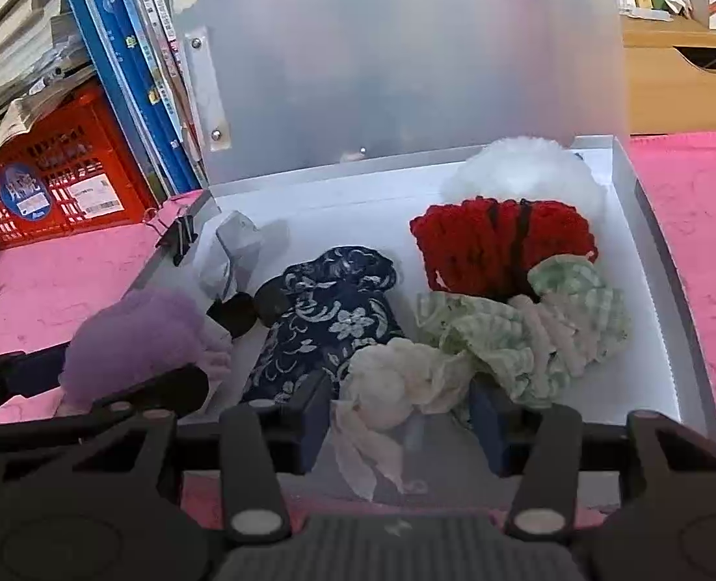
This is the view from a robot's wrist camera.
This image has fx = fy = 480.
[request] Locate an open translucent box with one point.
[reply] <653, 244>
[request] Find the cream cloth. Give the pixel, then the depth in cm.
[reply] <399, 380>, 14.5 centimeters
[request] Where in the image can you see a navy floral cloth?
[reply] <328, 315>
[request] Do you have the green checked cloth in sight?
[reply] Yes
